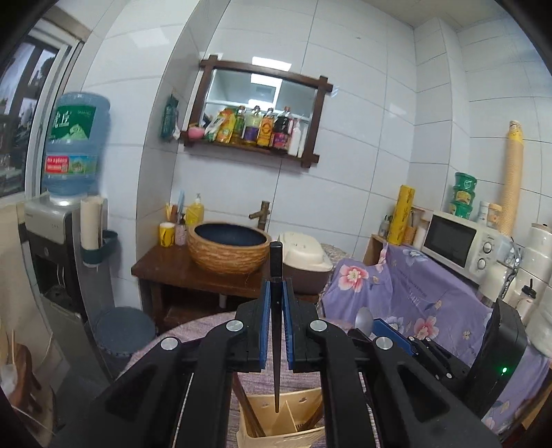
Prompt: Which has the lower depth value, point column 347, row 224 or point column 256, row 319?
Response: Point column 256, row 319.

Prompt: Please give distance of point column 265, row 135 from point column 428, row 129.
Response: 1.086 metres.

Prompt: Does point column 265, row 135 or point column 322, row 226 sit farther from the camera?
Response: Point column 322, row 226.

Prompt: From the camera, how far is point column 428, row 129?
Response: 1.015 metres.

Prompt: Are the camera and point column 231, row 317 separated by more than 0.42 metres?
Response: Yep.

